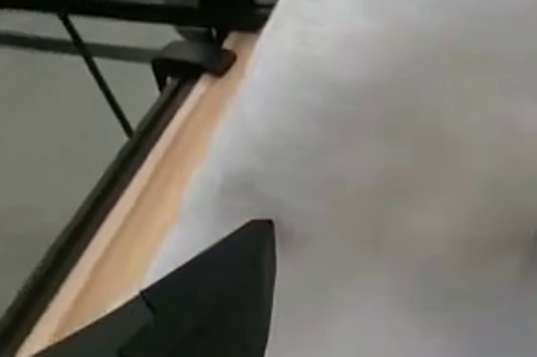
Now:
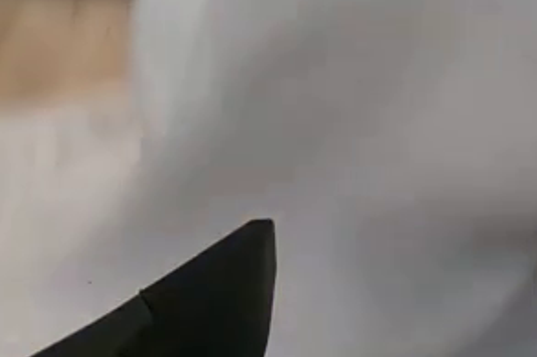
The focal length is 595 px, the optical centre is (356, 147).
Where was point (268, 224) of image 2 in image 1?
on the gripper
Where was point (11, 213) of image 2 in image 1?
hidden
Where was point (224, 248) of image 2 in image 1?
on the gripper
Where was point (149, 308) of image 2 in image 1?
on the gripper
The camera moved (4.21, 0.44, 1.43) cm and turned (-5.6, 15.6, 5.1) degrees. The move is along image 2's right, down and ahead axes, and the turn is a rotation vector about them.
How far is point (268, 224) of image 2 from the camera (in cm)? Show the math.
Match in image 1: it moves with the camera, so can't triangulate
Depth by eye: about 10.4 cm
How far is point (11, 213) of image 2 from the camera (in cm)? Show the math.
Match in image 1: hidden, so can't triangulate
Depth by eye: about 28.4 cm
